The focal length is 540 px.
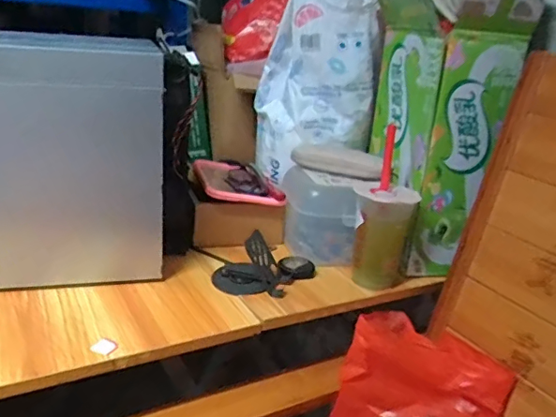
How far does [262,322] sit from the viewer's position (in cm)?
64.4

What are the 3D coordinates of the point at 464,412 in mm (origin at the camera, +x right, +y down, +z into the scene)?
(223, 244, 645)

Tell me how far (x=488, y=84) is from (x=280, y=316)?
1.343ft

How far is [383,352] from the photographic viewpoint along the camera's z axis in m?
0.65

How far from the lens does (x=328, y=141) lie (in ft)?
2.91

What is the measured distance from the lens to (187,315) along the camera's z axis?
25.25 inches

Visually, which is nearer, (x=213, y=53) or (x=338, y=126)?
(x=338, y=126)

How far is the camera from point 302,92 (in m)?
0.88

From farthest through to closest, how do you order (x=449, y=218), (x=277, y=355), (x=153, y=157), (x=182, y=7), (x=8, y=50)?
(x=182, y=7) → (x=277, y=355) → (x=449, y=218) → (x=153, y=157) → (x=8, y=50)

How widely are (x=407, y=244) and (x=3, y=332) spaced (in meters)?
0.52

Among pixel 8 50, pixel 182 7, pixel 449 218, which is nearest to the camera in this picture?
pixel 8 50

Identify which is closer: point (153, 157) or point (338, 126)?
point (153, 157)

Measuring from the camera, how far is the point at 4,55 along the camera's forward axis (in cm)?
57.4

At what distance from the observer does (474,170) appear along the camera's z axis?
0.74 meters

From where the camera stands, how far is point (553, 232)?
611mm

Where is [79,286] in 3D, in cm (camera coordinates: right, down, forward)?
(-25.0, 9.8, 67.7)

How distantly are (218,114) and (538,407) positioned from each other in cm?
73.5

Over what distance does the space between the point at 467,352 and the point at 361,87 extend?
17.58 inches

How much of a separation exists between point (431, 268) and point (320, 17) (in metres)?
0.42

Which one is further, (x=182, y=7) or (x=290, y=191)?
(x=182, y=7)

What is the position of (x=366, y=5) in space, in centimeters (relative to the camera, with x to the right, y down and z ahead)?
(14.2, -32.7, 86.2)

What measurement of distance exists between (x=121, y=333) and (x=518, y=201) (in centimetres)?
49.1

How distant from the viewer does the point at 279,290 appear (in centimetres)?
71.1
